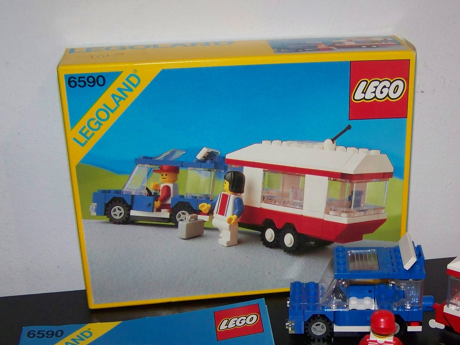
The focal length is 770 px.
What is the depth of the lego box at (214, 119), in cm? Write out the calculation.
Endpoints: (70, 166), (410, 166)
Physical size ≈ 20.5 cm
Size in pixels = 410 - 70 = 340 px
Distance = focal length * physical size / size in pixels = 770 * 20.5 / 340 = 46.4 cm
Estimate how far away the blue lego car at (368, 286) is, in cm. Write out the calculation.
Endpoints: (288, 311), (434, 300)
Physical size ≈ 8.1 cm
Size in pixels = sqrt((434 - 288)^2 + (311 - 300)^2) = 146 px
Distance = focal length * physical size / size in pixels = 770 * 8.1 / 146 = 42.7 cm
